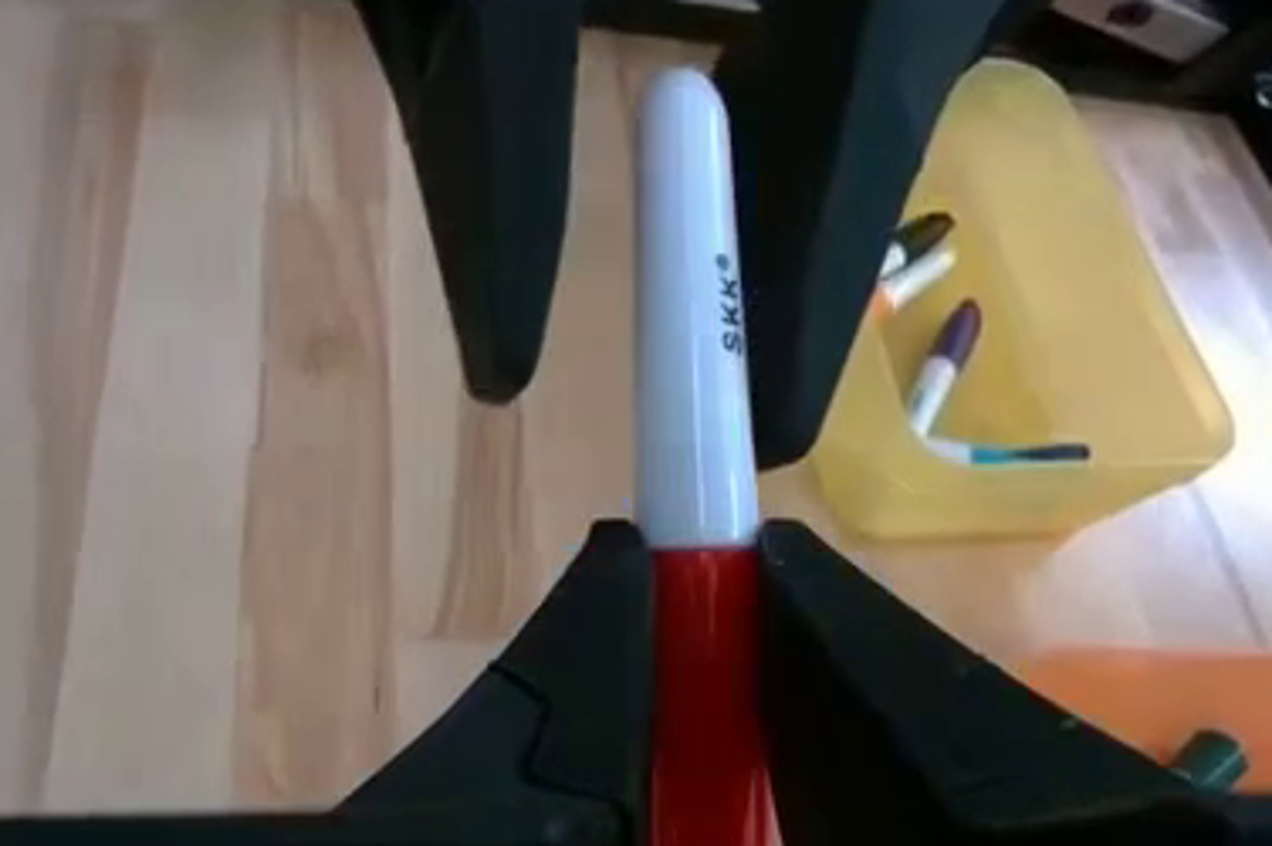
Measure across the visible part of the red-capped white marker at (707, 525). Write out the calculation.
True size: about 1.1 cm
Edge pixels: (641, 528), (756, 524)
Size in pixels = sqrt((756 - 641)^2 + (528 - 524)^2) = 115 px
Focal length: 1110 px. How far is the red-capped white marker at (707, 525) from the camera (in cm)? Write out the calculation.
Distance = focal length * true size / size in pixels = 1110 * 1.1 / 115 = 10.6 cm
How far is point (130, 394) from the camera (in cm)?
33.6
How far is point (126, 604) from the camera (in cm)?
30.2
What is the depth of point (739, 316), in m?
0.111
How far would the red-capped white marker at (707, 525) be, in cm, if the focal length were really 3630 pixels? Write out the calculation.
Distance = focal length * true size / size in pixels = 3630 * 1.1 / 115 = 34.7 cm
